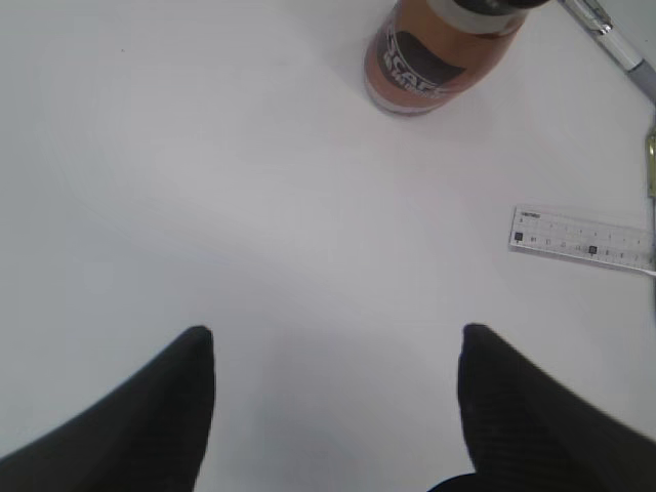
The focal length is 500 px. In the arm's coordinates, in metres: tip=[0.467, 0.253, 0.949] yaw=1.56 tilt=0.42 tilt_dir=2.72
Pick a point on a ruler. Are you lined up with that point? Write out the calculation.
Ruler: pixel (540, 233)
Spot straight below the gripper: (279, 285)
Offset right in the picture ≈ 0.169 m
Offset up in the picture ≈ 0.033 m
Picture right, in the arm's axes = (cos(yaw), sin(yaw)) = (cos(1.56), sin(1.56)) = (0.011, 1.000)
Picture up, in the arm's axes = (-sin(yaw), cos(yaw)) = (-1.000, 0.011)
Move = offset right × picture right + offset up × picture up = 0.169 × (0.011, 1.000) + 0.033 × (-1.000, 0.011) = (-0.031, 0.169) m
Goal = tip + move = (0.467, 0.253) + (-0.031, 0.169) = (0.436, 0.422) m
Length of the move = √((-0.031)² + 0.169²) = 0.172 m
Lined up (within 0.02 m)? 0.172 ≥ 0.02, so no
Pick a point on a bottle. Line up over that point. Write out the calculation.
Bottle: pixel (434, 48)
Spot straight below the gripper: (279, 285)
Offset right in the picture ≈ 0.060 m
Offset up in the picture ≈ 0.113 m
Picture right, in the arm's axes = (cos(yaw), sin(yaw)) = (cos(1.56), sin(1.56)) = (0.011, 1.000)
Picture up, in the arm's axes = (-sin(yaw), cos(yaw)) = (-1.000, 0.011)
Move = offset right × picture right + offset up × picture up = 0.060 × (0.011, 1.000) + 0.113 × (-1.000, 0.011) = (-0.112, 0.061) m
Goal = tip + move = (0.467, 0.253) + (-0.112, 0.061) = (0.355, 0.314) m
Length of the move = √((-0.112)² + 0.061²) = 0.128 m
Already lined up (within 0.02 m)? 0.128 ≥ 0.02, so no
